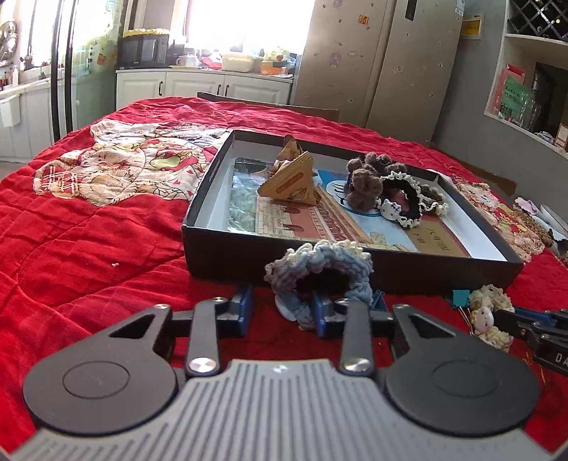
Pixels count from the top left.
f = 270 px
Measured from the camera, the closer of the blue-grey crocheted scrunchie at (320, 273) and the black tray at (432, 271) is the blue-grey crocheted scrunchie.
Relative to the camera, the spot at pixel (177, 196) sits at a depth of 24 cm.
From the black tray at (432, 271) to the blue-grey crocheted scrunchie at (320, 273) it is 10 cm.
The estimated depth of the spot at pixel (203, 272) from the camera is 17 cm.
The camera sees the spot at pixel (377, 442) at a depth of 3 cm.
In the depth comparison of the spot at pixel (187, 79) and the spot at pixel (310, 129), the closer one is the spot at pixel (310, 129).
